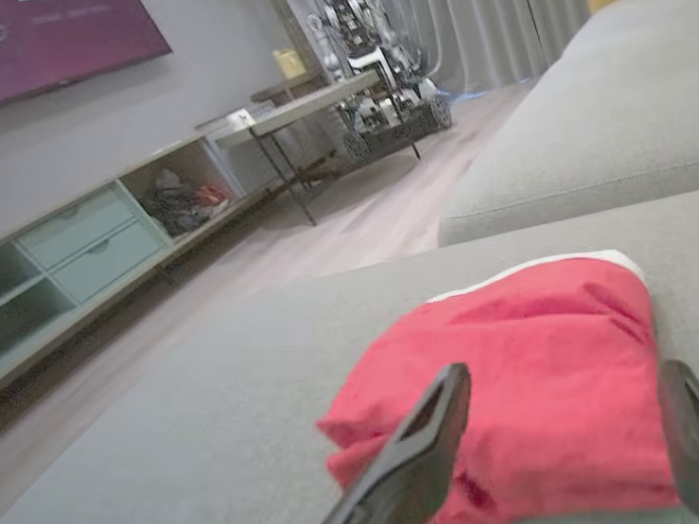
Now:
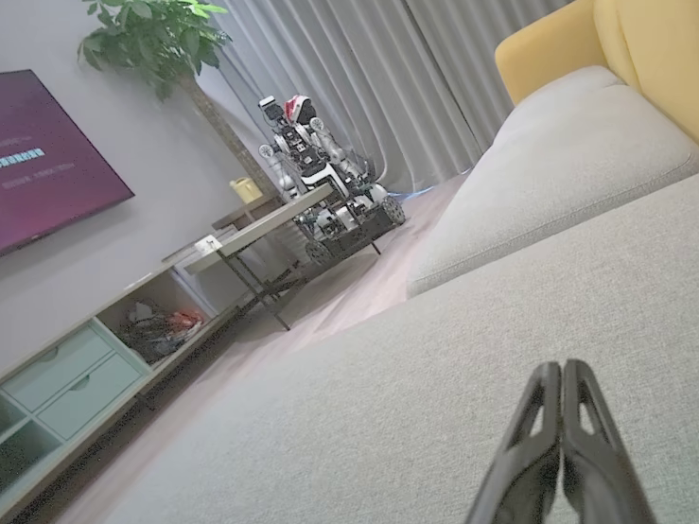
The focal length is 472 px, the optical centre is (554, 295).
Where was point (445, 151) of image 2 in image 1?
[505, 53]
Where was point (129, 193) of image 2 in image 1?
[166, 48]
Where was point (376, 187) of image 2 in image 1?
[426, 82]
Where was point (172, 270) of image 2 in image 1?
[203, 141]
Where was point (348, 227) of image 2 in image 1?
[391, 122]
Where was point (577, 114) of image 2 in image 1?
[668, 40]
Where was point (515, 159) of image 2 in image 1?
[587, 83]
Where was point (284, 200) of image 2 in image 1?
[327, 81]
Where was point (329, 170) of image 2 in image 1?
[378, 55]
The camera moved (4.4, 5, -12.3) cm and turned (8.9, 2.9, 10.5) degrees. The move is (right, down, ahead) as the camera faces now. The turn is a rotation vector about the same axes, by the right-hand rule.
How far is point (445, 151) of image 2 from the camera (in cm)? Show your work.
Same point in image 1: (505, 53)
Lens distortion: small
Corrected for the turn = (505, 53) rotated by (-8.9, -2.9, -10.5) degrees = (450, 152)
Shift in x = 450 − 445 = 5 px, too small to triangulate
Depth by eye ≈ 375.0 cm
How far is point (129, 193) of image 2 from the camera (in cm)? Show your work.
Same point in image 1: (166, 48)
Lens distortion: too large to triangulate
Depth by eye ≈ 240.3 cm
